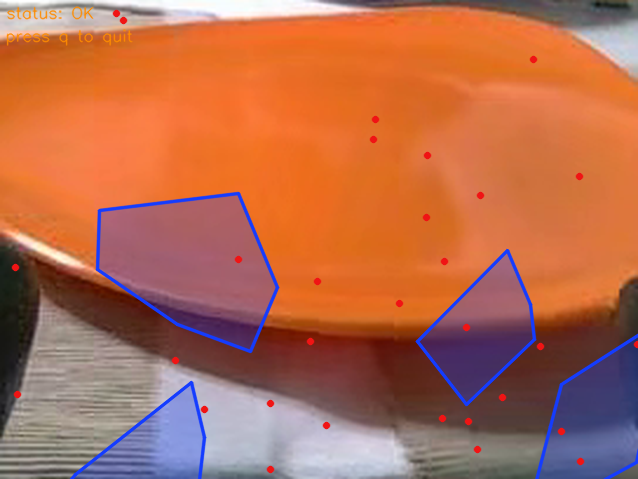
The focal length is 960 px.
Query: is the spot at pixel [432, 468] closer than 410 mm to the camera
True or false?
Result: True
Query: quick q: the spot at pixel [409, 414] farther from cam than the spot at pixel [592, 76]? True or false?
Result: False
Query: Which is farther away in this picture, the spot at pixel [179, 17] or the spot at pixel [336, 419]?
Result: The spot at pixel [179, 17]
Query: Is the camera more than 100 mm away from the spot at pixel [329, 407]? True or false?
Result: True
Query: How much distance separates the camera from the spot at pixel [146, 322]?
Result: 211 mm
